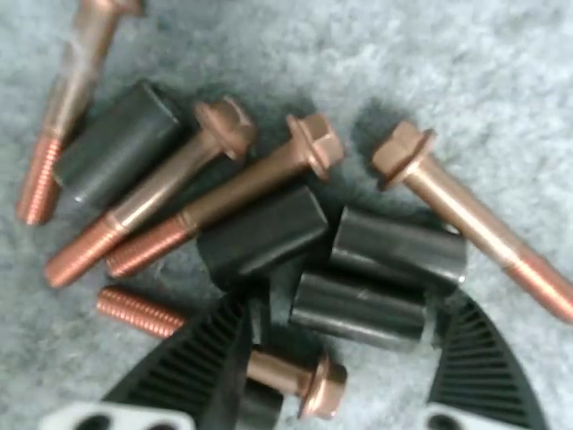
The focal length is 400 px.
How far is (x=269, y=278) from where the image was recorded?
0.12m

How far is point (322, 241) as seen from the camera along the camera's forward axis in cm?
10.3

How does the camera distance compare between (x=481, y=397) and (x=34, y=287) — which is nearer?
(x=481, y=397)

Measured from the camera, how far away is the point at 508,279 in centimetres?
11.1

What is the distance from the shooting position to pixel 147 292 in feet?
0.39

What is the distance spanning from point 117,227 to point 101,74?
41 millimetres

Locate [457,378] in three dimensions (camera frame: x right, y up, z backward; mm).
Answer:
(34, -34, -85)

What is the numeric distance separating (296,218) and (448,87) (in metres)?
0.05

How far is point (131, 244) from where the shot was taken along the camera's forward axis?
110 mm

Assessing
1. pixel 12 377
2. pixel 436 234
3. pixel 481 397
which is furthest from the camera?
pixel 12 377

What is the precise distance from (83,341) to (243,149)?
0.249ft

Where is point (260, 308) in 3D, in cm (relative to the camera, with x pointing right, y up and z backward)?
(-1.0, -2.4, -10.4)

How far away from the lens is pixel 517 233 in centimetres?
11.0

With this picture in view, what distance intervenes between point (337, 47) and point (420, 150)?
3.6cm

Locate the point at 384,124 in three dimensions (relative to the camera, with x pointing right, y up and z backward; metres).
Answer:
(0.023, 0.024, -0.108)

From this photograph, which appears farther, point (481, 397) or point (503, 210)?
point (503, 210)

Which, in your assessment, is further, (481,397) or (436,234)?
(436,234)

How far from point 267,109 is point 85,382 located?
97 millimetres

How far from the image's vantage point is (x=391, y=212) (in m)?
0.11

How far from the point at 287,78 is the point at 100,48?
50mm

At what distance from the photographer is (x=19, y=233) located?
11.7 centimetres

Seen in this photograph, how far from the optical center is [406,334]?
10.1 cm

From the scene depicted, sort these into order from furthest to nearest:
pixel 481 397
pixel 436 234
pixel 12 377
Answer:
pixel 12 377, pixel 436 234, pixel 481 397
